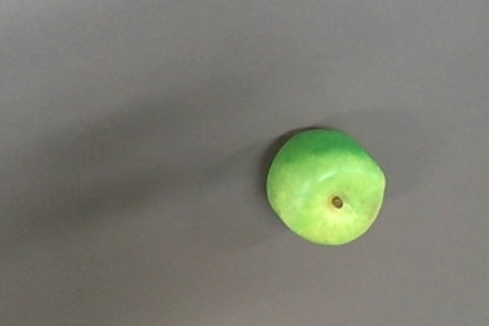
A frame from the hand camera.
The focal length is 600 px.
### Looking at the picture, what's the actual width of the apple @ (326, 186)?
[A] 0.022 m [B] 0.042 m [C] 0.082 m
[C]

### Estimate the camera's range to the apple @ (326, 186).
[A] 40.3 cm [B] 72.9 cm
[A]

